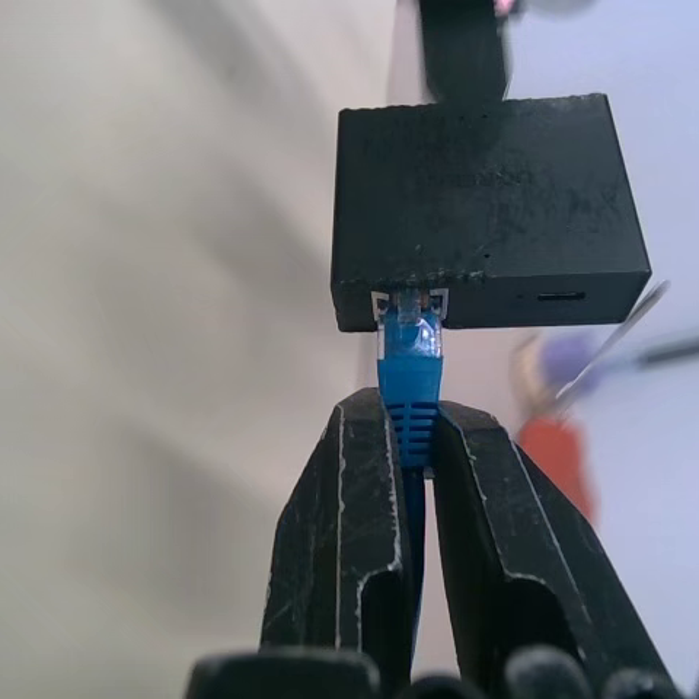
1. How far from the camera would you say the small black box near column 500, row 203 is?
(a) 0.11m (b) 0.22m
a
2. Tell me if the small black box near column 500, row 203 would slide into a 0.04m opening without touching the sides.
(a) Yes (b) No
b
